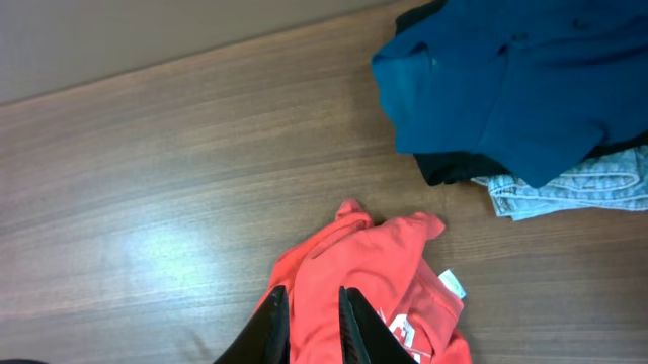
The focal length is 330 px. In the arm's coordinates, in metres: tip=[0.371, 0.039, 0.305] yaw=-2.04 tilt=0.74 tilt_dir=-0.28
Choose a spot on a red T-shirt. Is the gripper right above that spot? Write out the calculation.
Red T-shirt: at (366, 252)
Spot straight below the gripper: (366, 286)
Error right in the image ~ 0.003 m
Error up in the image ~ 0.034 m
Image right, in the arm's axes = (cos(yaw), sin(yaw)) = (cos(-2.04), sin(-2.04)) = (-0.452, -0.892)
Image up, in the arm's axes = (-sin(yaw), cos(yaw)) = (0.892, -0.452)
Move = error right * image right + error up * image up = 0.003 * (-0.452, -0.892) + 0.034 * (0.892, -0.452) = (0.029, -0.018) m
Target = tip + move = (0.371, 0.039) + (0.029, -0.018) = (0.400, 0.021) m
Distance to move = sqrt(0.029**2 + (-0.018)**2) = 0.034 m
Lined up (within 0.02 m)? 0.034 >= 0.02, so no
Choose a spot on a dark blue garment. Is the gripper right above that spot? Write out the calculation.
Dark blue garment: at (506, 70)
Spot straight below the gripper: (366, 286)
Error right in the image ~ 0.150 m
Error up in the image ~ 0.209 m
Image right, in the arm's axes = (cos(yaw), sin(yaw)) = (cos(-2.04), sin(-2.04)) = (-0.452, -0.892)
Image up, in the arm's axes = (-sin(yaw), cos(yaw)) = (0.892, -0.452)
Move = error right * image right + error up * image up = 0.150 * (-0.452, -0.892) + 0.209 * (0.892, -0.452) = (0.119, -0.228) m
Target = tip + move = (0.371, 0.039) + (0.119, -0.228) = (0.490, -0.189) m
Distance to move = sqrt(0.119**2 + (-0.228)**2) = 0.257 m
Lined up (within 0.02 m)? 0.257 >= 0.02, so no
